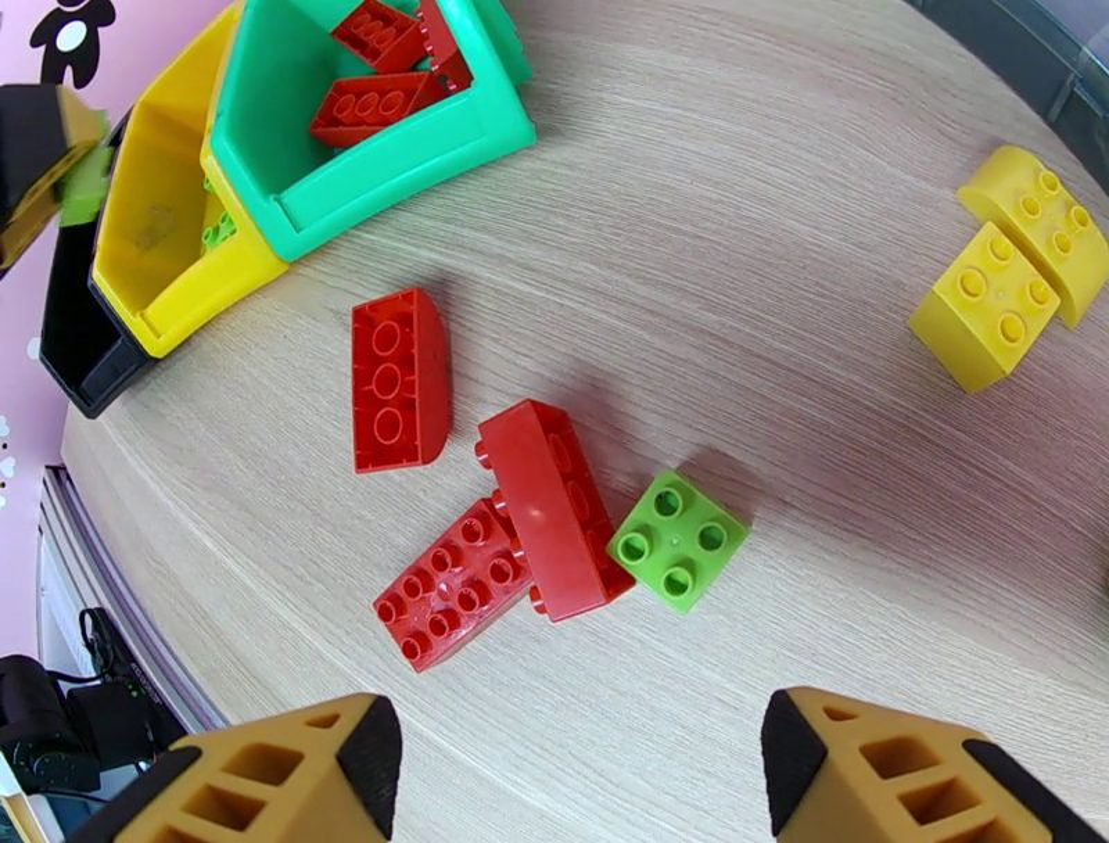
Sliding a ruler held flat across the picture from its bottom edge upward, which of the yellow lego at (983, 314) or the small light green lego at (679, 537) does the ruler reach first? -> the small light green lego
In a mirror-image copy of this photo, is the yellow lego at (983, 314) to the right or left of the small light green lego at (679, 537)? -> left
A vertical line starts at the photo's centre and slides sideways. To cross the yellow lego at (983, 314) before reaching a side edge, which way should it slide, left or right? -> right
If you slide a sheet of paper down over the printed photo from its top edge, which of the yellow lego at (983, 314) or the small light green lego at (679, 537) gets hidden first? -> the yellow lego
